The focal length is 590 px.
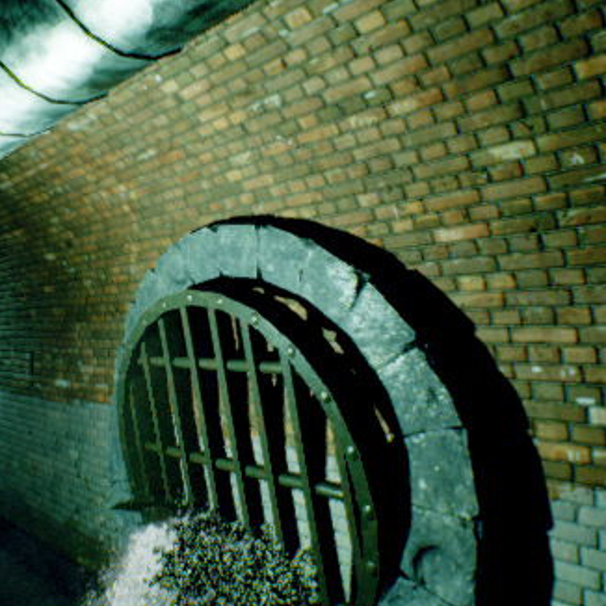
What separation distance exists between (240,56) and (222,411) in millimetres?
2758

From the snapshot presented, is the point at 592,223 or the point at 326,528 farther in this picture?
the point at 326,528

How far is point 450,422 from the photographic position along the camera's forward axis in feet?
10.7

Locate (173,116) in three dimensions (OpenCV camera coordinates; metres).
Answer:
(-0.88, -1.27, 3.85)

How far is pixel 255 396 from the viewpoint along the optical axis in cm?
385

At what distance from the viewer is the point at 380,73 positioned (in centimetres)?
302

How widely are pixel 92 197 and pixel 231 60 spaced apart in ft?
7.85

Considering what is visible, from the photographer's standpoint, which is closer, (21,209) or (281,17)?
(281,17)

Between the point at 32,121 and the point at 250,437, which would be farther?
the point at 250,437

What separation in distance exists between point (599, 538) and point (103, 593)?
14.6ft

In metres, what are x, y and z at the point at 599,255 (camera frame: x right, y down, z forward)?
(1.32, -0.23, 2.97)

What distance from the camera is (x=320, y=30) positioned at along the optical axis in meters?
2.94

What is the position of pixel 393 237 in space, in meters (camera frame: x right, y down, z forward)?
(0.50, -0.40, 3.58)

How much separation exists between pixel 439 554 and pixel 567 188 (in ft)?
6.22

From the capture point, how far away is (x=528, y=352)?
3257 mm

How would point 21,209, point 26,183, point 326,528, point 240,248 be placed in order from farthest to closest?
point 21,209 → point 26,183 → point 240,248 → point 326,528

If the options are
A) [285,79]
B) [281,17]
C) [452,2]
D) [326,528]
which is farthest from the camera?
[326,528]

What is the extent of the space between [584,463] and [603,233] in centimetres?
108

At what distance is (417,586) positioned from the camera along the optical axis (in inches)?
132

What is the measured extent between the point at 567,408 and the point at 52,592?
5.35 meters

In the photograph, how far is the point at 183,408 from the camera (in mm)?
4465

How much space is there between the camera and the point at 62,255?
606cm

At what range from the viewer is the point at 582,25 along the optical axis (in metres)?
2.51
